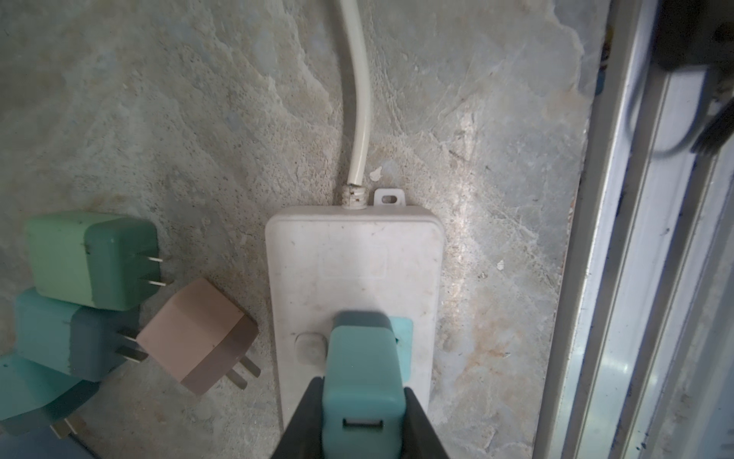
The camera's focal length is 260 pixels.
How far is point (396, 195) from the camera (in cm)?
12.8
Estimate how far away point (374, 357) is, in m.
0.09
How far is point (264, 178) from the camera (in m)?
0.13
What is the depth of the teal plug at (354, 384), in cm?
7.9
